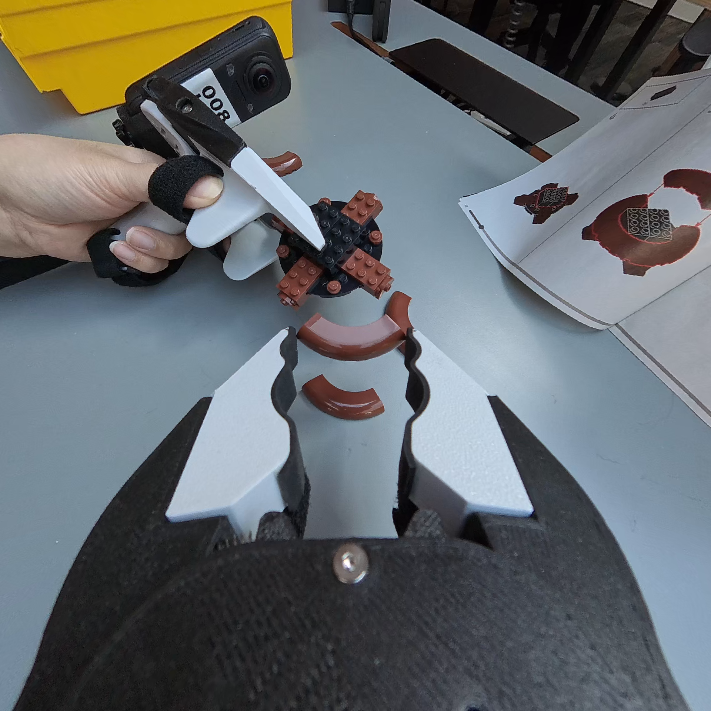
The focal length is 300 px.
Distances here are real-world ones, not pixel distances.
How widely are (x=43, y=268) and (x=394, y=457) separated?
295 millimetres

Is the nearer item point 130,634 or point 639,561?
point 130,634

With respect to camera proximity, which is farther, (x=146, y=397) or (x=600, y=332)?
(x=600, y=332)

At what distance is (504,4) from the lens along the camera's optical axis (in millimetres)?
2247

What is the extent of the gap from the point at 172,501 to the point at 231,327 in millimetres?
170

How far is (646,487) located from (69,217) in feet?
1.23

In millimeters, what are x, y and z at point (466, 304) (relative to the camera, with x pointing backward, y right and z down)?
(-237, 88, -40)

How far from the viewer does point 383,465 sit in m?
0.18

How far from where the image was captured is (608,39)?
2319mm

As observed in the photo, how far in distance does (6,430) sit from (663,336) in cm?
43.0

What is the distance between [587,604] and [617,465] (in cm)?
19.0

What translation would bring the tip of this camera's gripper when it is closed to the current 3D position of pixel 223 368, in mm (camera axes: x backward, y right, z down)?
(-50, -89, 22)

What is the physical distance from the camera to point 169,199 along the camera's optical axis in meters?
0.16

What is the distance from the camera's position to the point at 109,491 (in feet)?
0.55

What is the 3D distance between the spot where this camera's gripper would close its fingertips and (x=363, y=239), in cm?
6.4

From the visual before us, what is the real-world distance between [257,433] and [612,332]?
0.27 metres

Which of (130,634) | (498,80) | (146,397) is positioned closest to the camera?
(130,634)

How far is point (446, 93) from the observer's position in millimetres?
395

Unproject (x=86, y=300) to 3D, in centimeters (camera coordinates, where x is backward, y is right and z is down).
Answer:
(-22.1, -19.9, -4.0)

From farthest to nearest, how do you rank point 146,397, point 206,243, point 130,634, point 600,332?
point 600,332 → point 146,397 → point 206,243 → point 130,634

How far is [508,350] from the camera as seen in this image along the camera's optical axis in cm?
22.1

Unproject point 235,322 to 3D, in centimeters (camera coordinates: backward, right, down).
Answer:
(-22.0, -8.8, -2.4)

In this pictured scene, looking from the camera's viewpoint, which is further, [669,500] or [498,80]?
[498,80]

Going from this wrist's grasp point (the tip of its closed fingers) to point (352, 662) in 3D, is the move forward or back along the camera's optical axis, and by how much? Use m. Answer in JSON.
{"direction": "back", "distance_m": 0.113}

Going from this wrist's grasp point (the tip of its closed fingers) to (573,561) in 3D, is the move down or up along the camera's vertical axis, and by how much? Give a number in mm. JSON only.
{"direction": "down", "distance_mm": 50}

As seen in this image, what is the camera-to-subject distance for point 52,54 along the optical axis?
273mm

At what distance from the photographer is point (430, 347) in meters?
0.12
